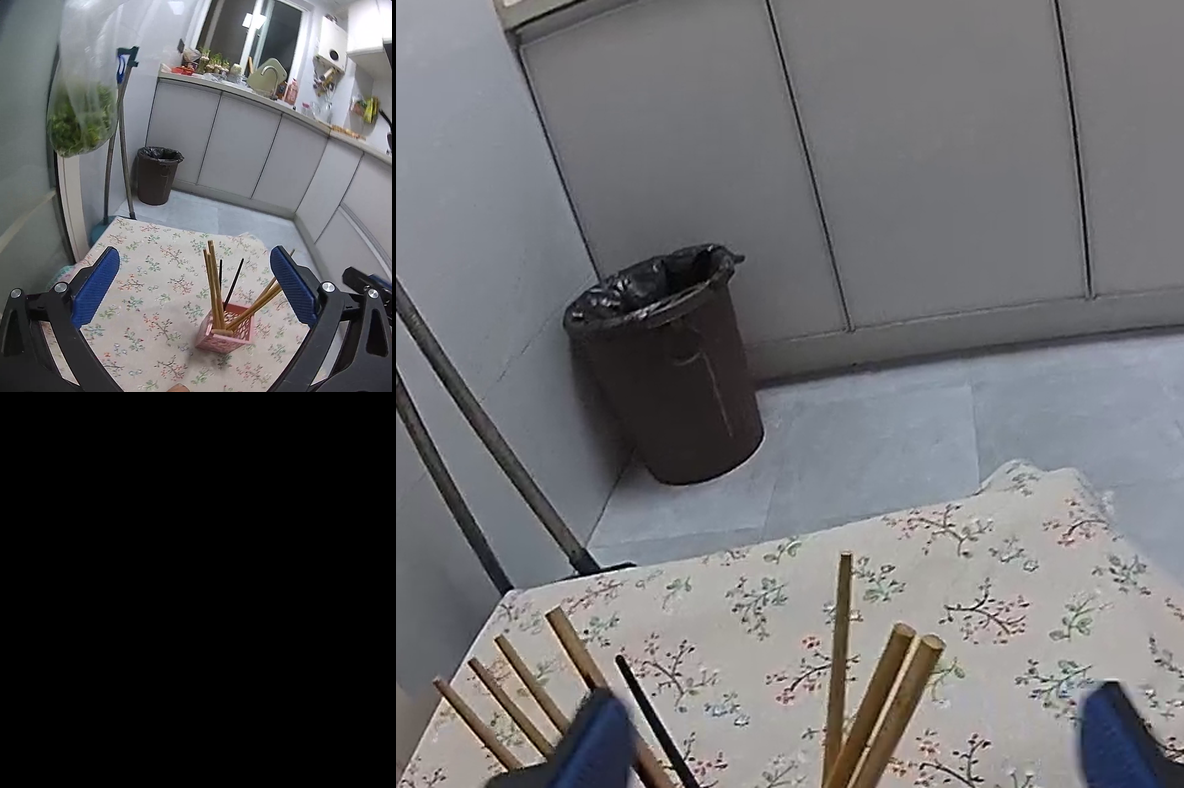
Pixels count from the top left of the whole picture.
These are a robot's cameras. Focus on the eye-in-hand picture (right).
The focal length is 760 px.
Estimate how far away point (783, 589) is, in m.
0.536
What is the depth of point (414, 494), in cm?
74.5
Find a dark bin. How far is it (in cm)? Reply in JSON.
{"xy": [669, 366], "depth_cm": 103.6}
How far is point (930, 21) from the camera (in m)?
0.920
